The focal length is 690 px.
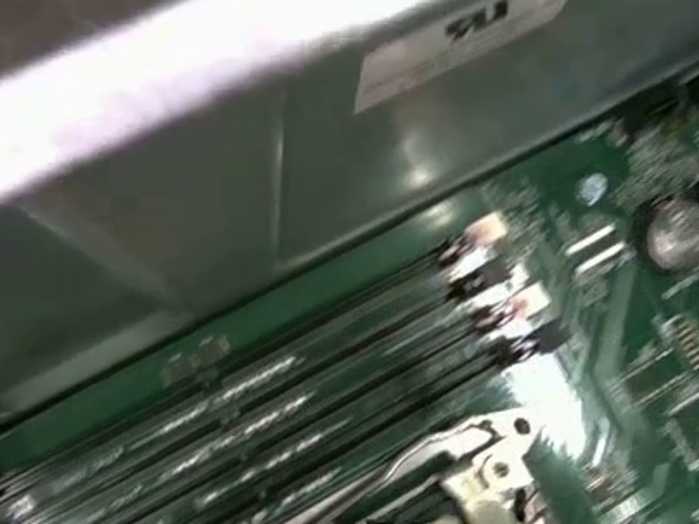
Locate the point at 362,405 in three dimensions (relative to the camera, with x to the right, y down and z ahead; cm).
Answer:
(0.3, 3.7, 17.4)

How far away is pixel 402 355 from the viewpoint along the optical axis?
0.177 metres

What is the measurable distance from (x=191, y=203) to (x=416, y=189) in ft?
0.280

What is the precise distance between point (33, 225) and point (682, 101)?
0.189m

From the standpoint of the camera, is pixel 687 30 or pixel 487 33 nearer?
pixel 487 33

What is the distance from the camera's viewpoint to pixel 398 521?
16.6cm

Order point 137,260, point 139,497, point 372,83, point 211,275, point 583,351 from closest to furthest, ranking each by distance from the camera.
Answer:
1. point 372,83
2. point 137,260
3. point 211,275
4. point 139,497
5. point 583,351

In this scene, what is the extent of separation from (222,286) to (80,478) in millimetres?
59

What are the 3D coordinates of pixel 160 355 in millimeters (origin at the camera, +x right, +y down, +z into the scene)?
(-48, 24, 172)

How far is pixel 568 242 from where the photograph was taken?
0.190m

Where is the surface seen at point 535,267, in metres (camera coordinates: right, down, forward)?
(0.051, 0.001, 0.188)

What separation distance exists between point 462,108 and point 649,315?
0.108 m

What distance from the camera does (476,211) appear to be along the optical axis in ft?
0.619

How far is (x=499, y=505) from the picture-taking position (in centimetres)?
16.9

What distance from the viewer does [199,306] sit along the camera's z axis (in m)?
0.167

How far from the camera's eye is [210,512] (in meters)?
0.166

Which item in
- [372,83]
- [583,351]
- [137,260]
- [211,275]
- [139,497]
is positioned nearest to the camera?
[372,83]

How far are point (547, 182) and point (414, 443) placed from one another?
3.22 inches

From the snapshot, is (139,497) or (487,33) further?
(139,497)

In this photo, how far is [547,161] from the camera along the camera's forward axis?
0.194 meters

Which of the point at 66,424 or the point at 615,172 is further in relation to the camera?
the point at 615,172

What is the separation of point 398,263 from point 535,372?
0.154ft

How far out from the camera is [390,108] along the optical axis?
9.3 centimetres
